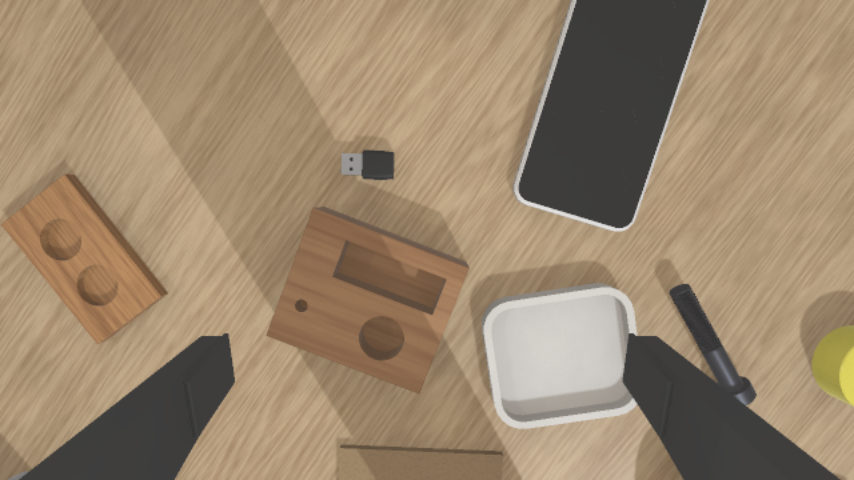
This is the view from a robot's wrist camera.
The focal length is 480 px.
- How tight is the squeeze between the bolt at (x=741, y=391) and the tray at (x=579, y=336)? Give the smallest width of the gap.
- 23 mm
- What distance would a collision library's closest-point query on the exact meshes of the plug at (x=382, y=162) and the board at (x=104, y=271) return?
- 125 mm
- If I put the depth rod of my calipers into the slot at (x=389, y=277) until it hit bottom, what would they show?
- 17 mm
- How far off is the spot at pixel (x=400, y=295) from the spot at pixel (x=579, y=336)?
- 106 mm
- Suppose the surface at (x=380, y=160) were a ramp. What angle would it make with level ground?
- 2 deg
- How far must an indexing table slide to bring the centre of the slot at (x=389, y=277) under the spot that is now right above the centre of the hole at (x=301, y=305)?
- 49 mm
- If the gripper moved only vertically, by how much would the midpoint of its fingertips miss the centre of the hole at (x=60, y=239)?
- 211 mm
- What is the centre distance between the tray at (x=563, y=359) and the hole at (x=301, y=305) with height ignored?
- 147 mm
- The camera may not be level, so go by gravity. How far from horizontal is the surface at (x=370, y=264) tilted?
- 0 deg
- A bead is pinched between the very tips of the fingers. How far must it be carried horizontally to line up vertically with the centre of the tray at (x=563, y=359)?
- 87 mm
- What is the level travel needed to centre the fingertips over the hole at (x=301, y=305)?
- 70 mm
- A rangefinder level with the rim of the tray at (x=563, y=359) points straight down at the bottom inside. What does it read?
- 9 mm
